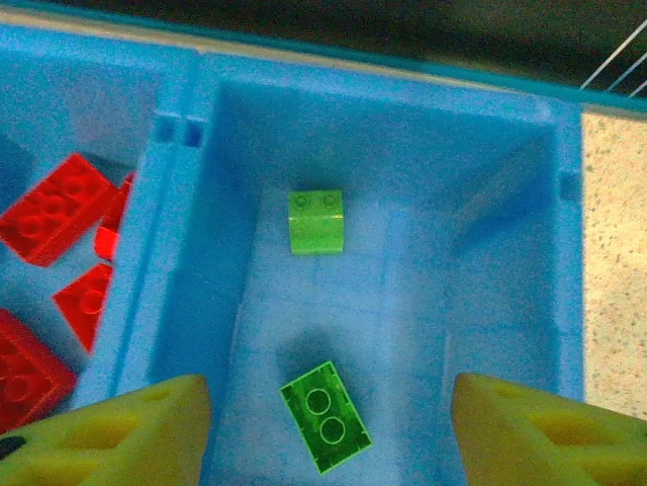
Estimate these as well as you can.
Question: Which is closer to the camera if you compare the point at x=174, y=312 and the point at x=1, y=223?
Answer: The point at x=174, y=312.

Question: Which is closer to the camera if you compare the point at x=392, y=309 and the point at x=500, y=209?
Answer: The point at x=500, y=209.

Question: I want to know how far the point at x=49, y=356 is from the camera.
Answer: 22.2 cm.

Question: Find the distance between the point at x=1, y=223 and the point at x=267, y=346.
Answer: 17.0 cm.

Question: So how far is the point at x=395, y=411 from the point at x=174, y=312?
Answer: 14.7 cm.

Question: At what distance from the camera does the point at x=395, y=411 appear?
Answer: 22.8 cm.

